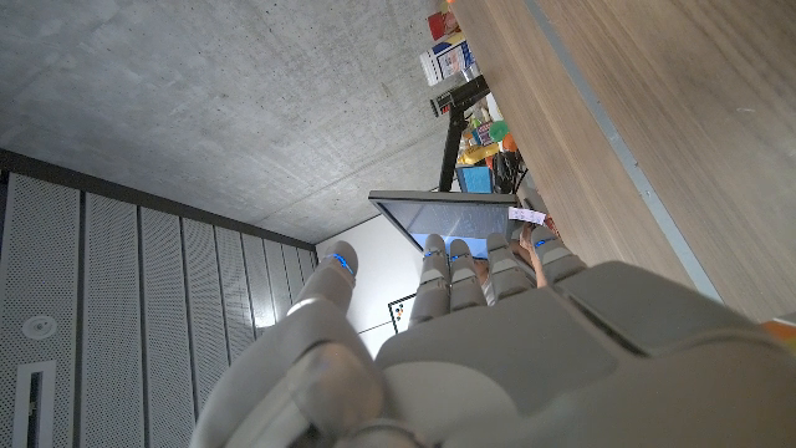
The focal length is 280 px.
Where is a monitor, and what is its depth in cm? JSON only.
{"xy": [454, 215], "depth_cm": 72.4}
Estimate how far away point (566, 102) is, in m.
0.314
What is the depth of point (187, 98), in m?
1.040
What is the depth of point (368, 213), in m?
2.429
